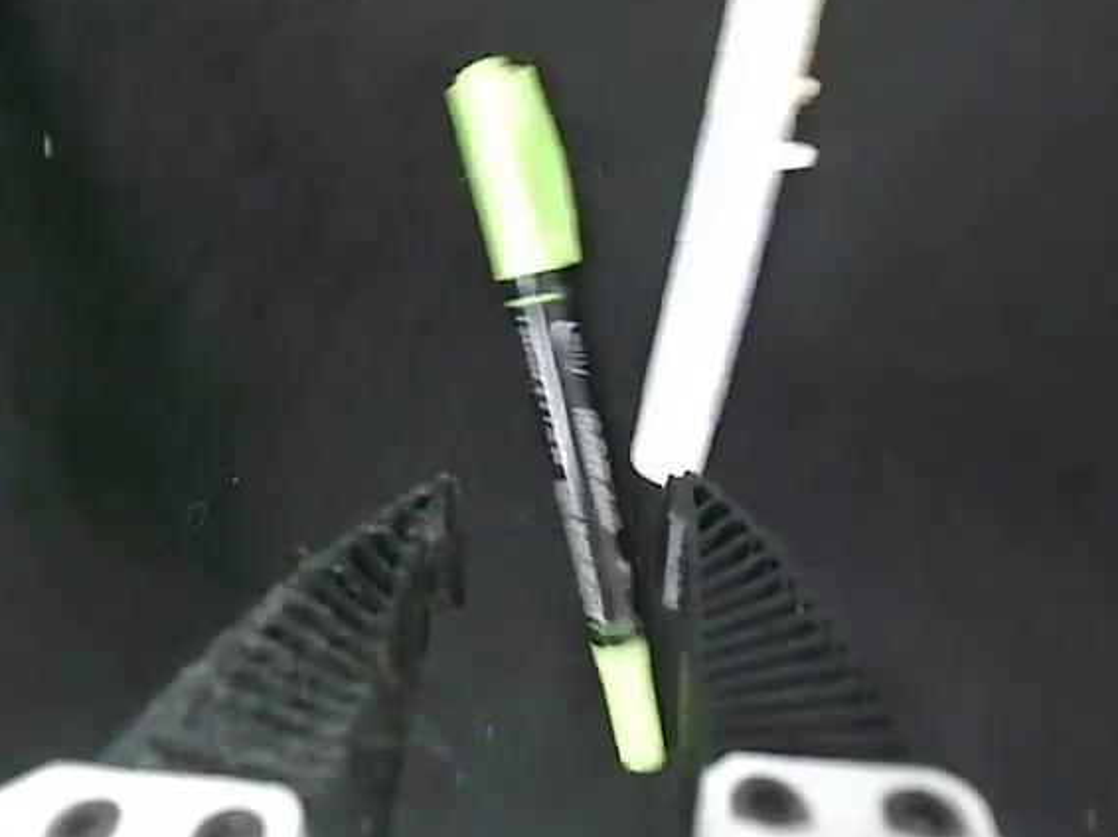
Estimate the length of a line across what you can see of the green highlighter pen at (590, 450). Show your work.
Actual size ≈ 14.0 cm
Endpoints: (487, 58), (657, 705)
Apparent size = √((657 - 487)² + (705 - 58)²) = 669 px
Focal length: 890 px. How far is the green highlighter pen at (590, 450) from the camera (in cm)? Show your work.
Depth = focal length × actual size / apparent size = 890 × 14.0 / 669 = 18.6 cm
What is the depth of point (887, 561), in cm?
19.0
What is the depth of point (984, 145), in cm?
18.2
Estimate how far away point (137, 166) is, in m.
0.19
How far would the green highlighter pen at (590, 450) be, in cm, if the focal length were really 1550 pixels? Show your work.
Depth = focal length × actual size / apparent size = 1550 × 14.0 / 669 = 32.4 cm
